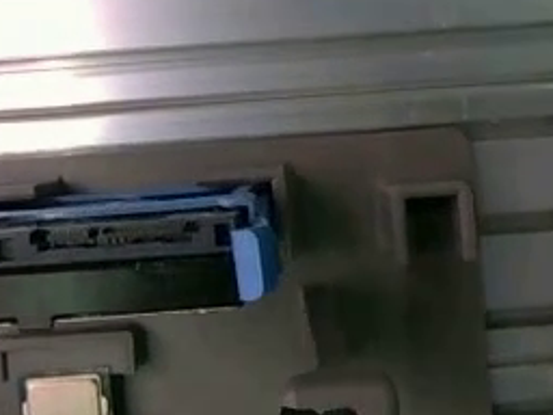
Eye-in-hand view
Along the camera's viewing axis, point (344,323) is 363 millimeters out.
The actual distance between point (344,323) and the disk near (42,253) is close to 179 millimeters.
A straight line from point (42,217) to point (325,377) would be 152 millimeters long.
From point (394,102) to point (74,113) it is 136 millimeters.
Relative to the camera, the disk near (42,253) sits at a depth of 209 millimeters.
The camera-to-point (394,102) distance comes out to 361 millimeters.
